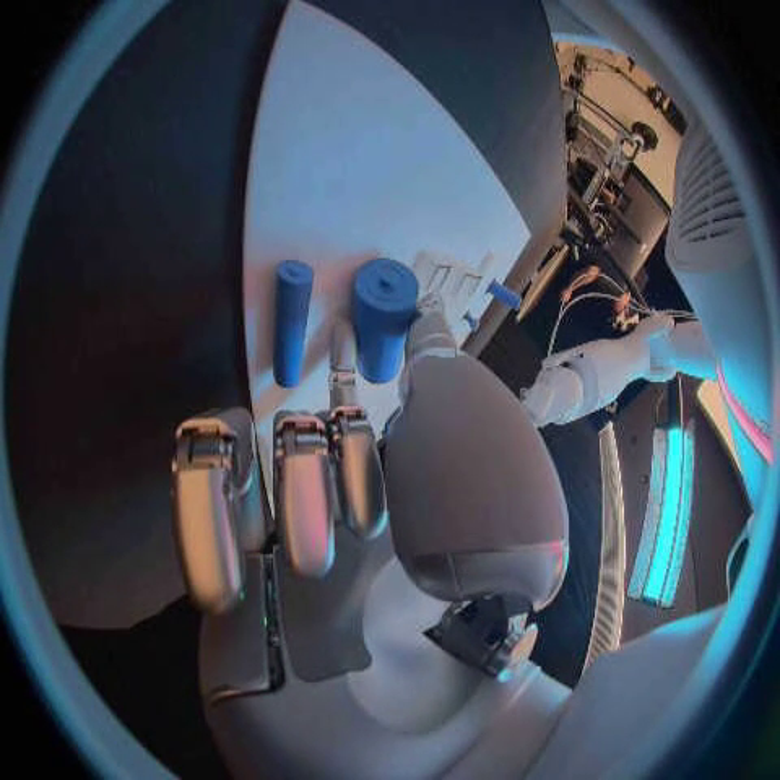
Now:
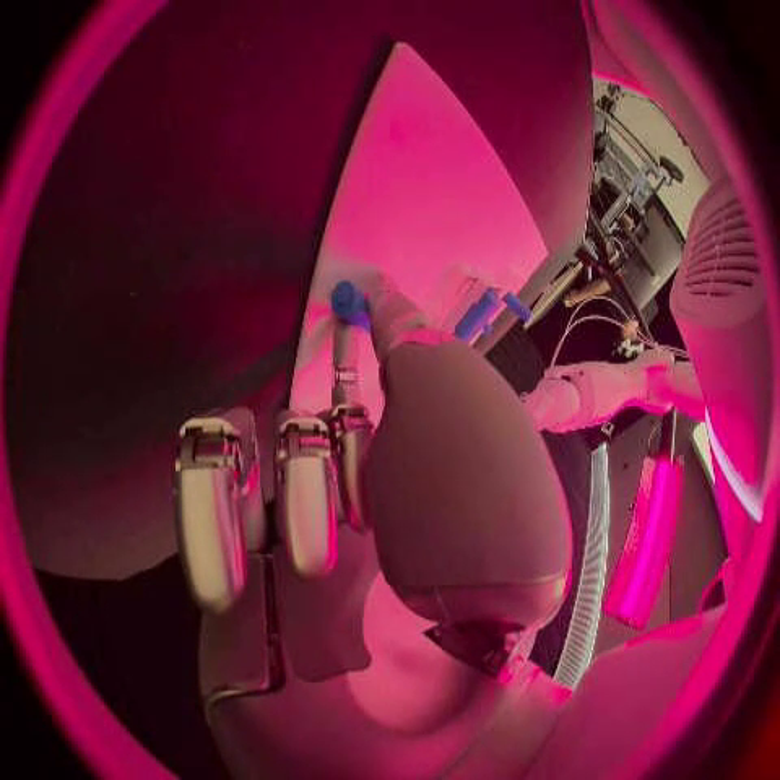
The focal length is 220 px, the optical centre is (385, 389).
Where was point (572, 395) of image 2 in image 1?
[574, 381]
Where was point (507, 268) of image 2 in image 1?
[490, 255]
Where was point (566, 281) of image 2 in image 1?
[553, 266]
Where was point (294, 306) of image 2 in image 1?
[227, 330]
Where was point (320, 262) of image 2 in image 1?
[242, 273]
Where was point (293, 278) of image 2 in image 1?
[216, 298]
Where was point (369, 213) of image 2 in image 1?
[290, 203]
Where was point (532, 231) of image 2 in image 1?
[509, 208]
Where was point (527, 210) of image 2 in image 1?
[499, 183]
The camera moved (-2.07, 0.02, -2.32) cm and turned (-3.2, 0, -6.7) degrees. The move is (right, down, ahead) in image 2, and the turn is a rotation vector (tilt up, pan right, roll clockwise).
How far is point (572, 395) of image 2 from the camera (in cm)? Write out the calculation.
Same point in image 1: (574, 381)
Lens distortion: too large to triangulate
Estimated depth ~ 35.5 cm
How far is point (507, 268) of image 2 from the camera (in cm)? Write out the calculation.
Same point in image 1: (490, 255)
Lens distortion: too large to triangulate
Estimated depth ~ 22.5 cm
